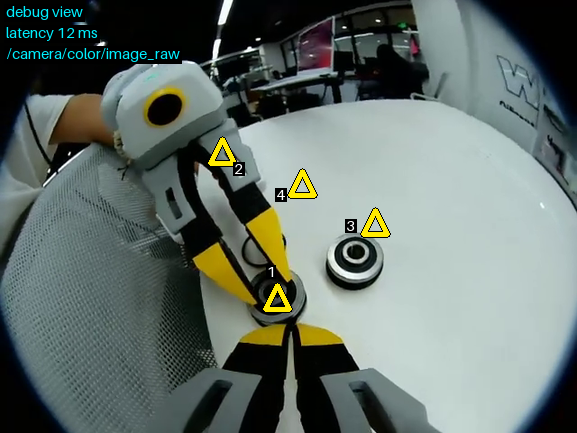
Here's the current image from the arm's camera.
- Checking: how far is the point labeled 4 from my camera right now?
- 23.1 cm
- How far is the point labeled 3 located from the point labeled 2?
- 14.5 cm
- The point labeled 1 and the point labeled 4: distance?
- 15.2 cm
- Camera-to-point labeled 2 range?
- 12.2 cm
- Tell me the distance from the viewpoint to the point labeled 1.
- 12.0 cm
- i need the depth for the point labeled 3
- 16.8 cm
